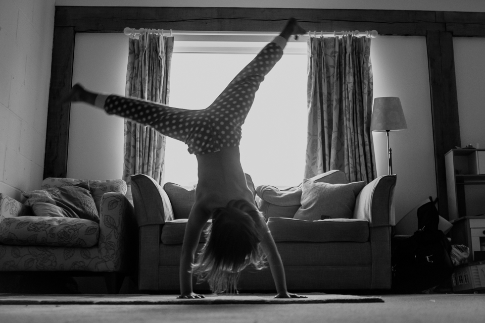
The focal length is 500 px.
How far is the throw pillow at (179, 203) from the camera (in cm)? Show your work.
Endpoints: (176, 183), (176, 219)
Real span ~ 26.6 cm
Span in the image = 219 - 183 = 36 px
Distance from the camera = focal length * real span / span in the image = 500 * 26.6 / 36 = 369.4 cm
